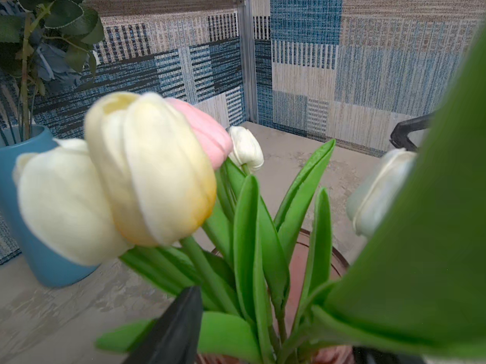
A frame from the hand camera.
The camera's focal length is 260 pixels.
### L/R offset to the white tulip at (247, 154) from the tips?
Left 1.9 centimetres.

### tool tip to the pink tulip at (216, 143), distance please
6.9 centimetres.

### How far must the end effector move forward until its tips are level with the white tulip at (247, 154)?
12.8 centimetres.

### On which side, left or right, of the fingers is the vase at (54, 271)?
Left.

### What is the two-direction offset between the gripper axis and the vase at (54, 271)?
Left 30.8 centimetres, then down 22.1 centimetres.

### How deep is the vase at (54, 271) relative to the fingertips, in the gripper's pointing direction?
20.2 centimetres.

